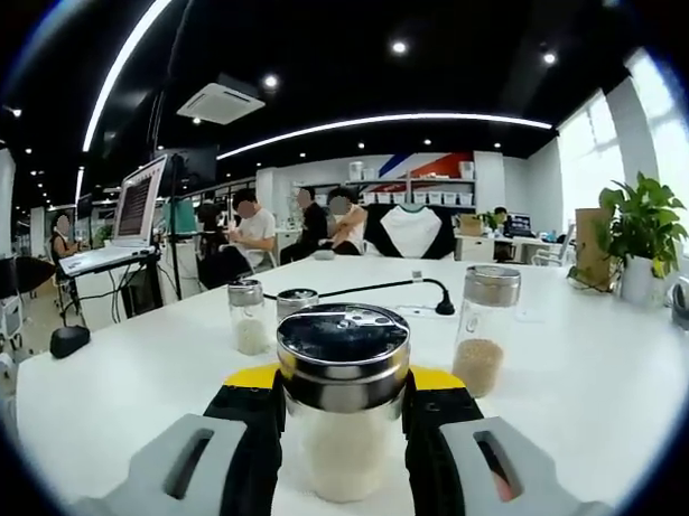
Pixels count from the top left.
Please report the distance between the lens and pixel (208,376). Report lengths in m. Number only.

0.21

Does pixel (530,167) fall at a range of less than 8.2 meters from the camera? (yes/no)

yes

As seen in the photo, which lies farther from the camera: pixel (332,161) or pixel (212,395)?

pixel (332,161)

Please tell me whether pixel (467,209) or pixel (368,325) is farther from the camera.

pixel (467,209)

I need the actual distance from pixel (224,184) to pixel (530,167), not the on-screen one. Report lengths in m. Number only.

7.47

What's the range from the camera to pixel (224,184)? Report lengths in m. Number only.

5.64

